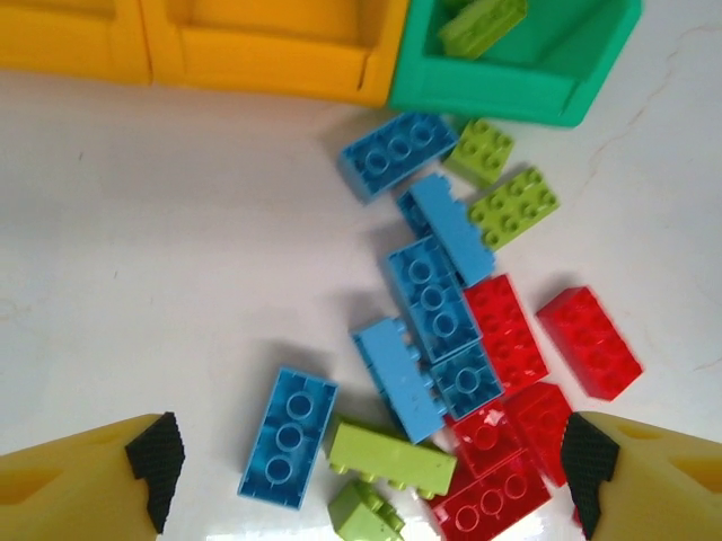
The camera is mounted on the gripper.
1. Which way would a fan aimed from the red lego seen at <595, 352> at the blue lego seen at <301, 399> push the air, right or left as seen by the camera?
Left.
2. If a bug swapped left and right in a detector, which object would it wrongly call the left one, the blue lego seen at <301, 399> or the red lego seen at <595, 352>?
The red lego.
